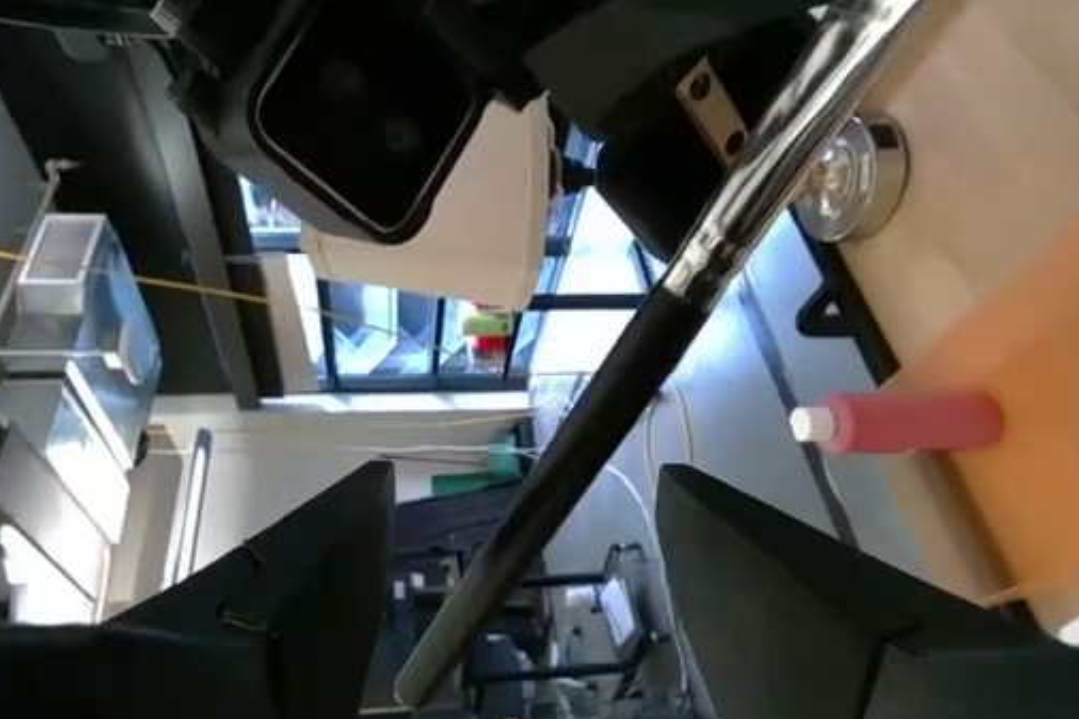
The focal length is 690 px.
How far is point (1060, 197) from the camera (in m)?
0.505
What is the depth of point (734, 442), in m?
2.637
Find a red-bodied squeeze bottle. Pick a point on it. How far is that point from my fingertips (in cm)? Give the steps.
Where the fingertips would meet: at (524, 492), depth ≈ 11.0 cm
Red-bodied squeeze bottle: at (877, 421), depth ≈ 53.7 cm
Ahead = object depth - fingertip depth = 53.7 - 11.0 = 42.7 cm
Right of the fingertips ≈ 31.6 cm
Down from the fingertips ≈ 2.0 cm
Straight-line distance = √(ahead² + right² + down²) = √(42.7² + 31.6² + 2.0²) = 53.2 cm
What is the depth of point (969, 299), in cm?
58.3
